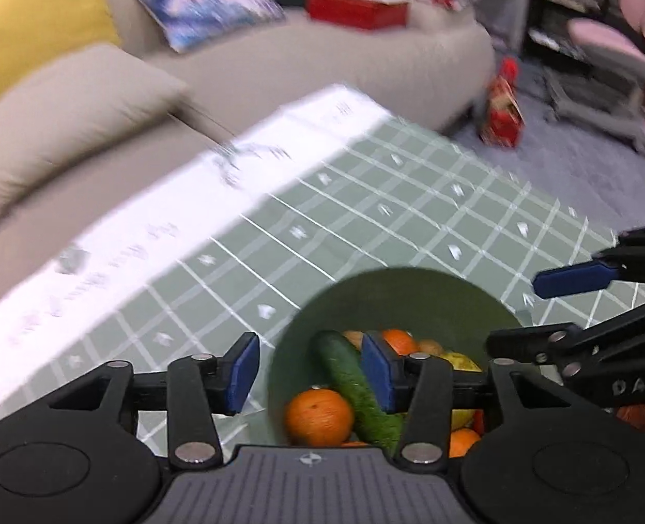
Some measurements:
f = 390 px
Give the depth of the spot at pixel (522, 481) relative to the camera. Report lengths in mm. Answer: The spot at pixel (522, 481) sits about 47 mm away.
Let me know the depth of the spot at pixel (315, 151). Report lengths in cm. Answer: About 54.3 cm.
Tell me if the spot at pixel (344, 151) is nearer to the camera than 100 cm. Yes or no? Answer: Yes
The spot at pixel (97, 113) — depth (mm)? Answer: The camera is 531 mm from the spot at pixel (97, 113).
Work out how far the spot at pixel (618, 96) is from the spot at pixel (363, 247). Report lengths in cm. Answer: 185.0 cm
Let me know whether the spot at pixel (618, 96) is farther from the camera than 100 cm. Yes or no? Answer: Yes
